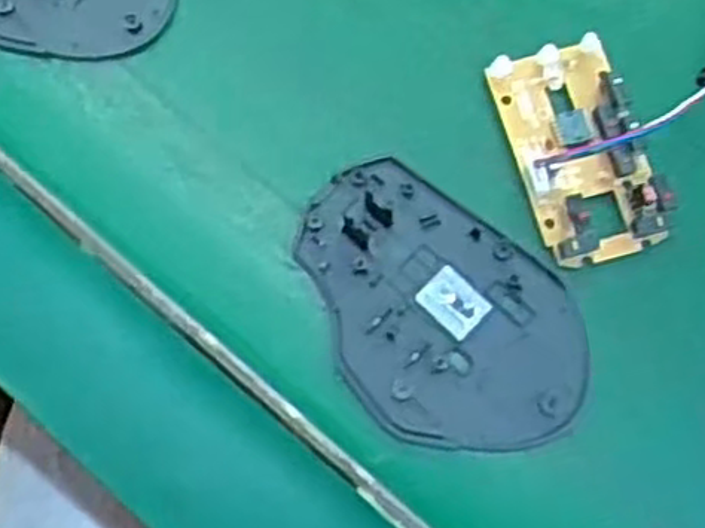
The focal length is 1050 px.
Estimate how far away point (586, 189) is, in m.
0.355
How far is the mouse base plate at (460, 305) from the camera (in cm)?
35.2
